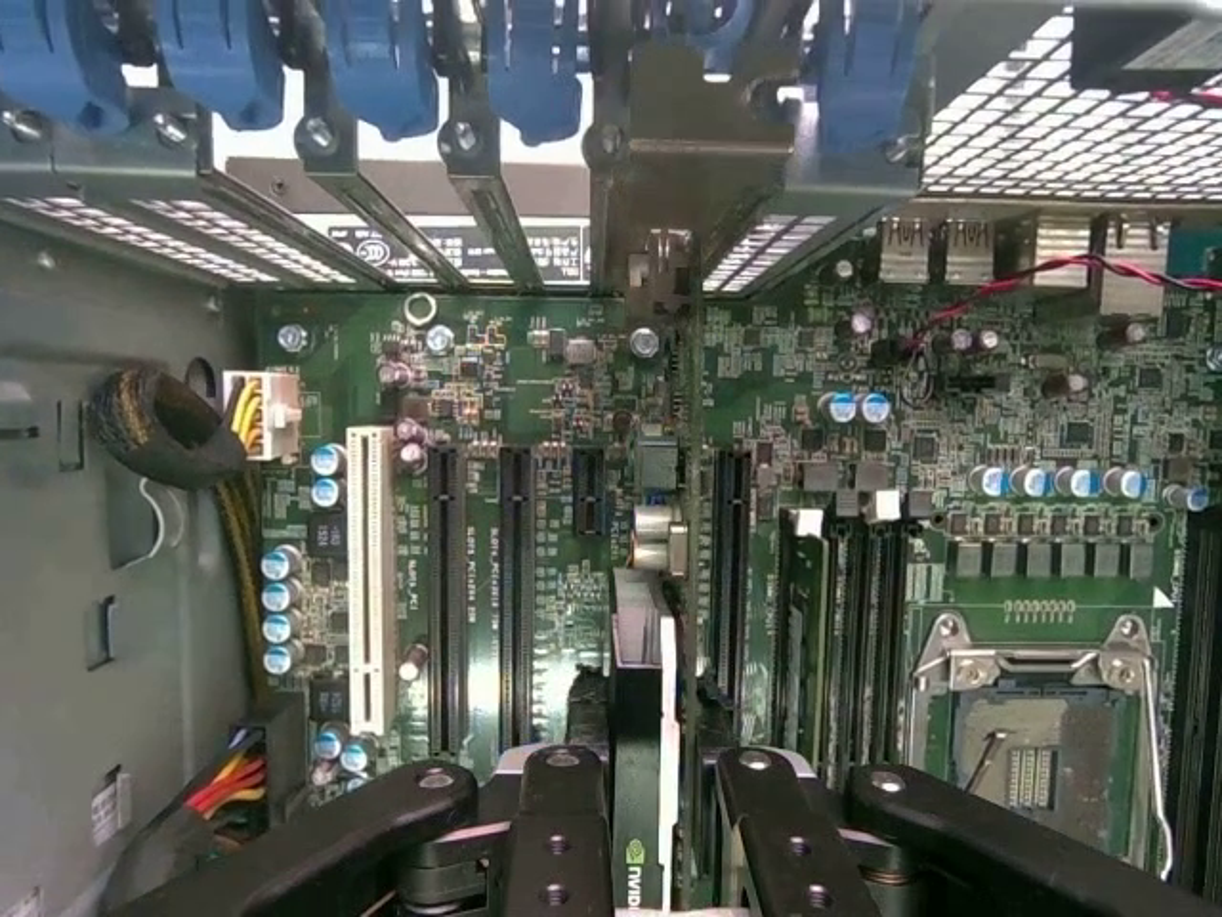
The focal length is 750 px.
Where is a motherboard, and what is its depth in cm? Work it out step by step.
Location: (936, 520)
Edges: (264, 538), (1180, 582)
Span in pixels = sqrt((1180 - 264)**2 + (582 - 538)**2) = 917 px
Real span ~ 27.4 cm
Distance = focal length * real span / span in pixels = 750 * 27.4 / 917 = 22.4 cm
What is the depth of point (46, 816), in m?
0.145
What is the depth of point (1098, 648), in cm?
22.5
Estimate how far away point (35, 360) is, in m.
0.140
